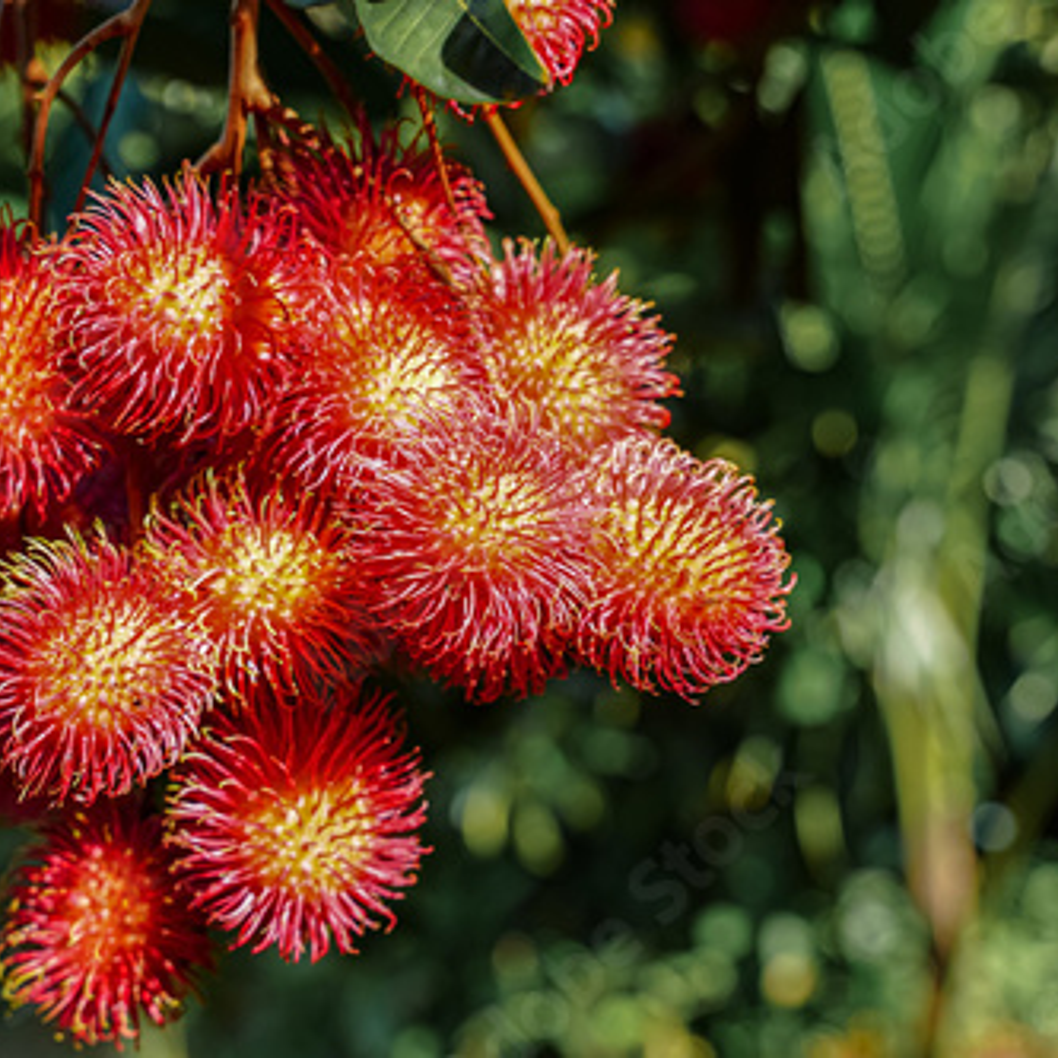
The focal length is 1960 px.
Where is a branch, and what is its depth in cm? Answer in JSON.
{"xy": [529, 179], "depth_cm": 40.0}
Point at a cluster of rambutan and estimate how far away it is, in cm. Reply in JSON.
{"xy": [274, 541], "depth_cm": 39.5}
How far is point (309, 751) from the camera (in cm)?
40.9
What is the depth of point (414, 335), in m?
0.40
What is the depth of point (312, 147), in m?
0.41
